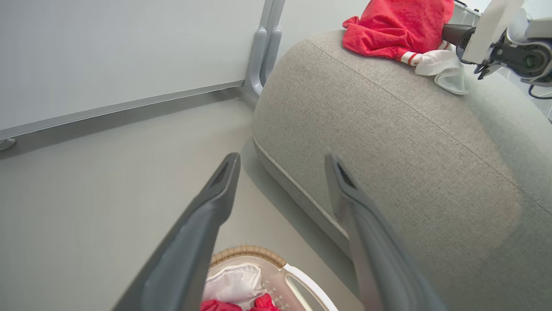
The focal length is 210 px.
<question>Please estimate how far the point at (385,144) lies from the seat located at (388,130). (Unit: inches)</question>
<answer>0.7 inches</answer>
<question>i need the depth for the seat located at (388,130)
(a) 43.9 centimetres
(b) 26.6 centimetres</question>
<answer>b</answer>
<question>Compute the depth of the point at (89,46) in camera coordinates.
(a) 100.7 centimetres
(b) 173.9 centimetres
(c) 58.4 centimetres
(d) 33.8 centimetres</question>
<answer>d</answer>
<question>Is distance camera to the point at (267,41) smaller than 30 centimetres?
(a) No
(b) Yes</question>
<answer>a</answer>
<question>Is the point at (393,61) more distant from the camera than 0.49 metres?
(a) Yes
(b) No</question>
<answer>b</answer>
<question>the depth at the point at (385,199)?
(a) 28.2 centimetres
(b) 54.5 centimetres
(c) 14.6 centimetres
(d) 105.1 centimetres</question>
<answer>a</answer>
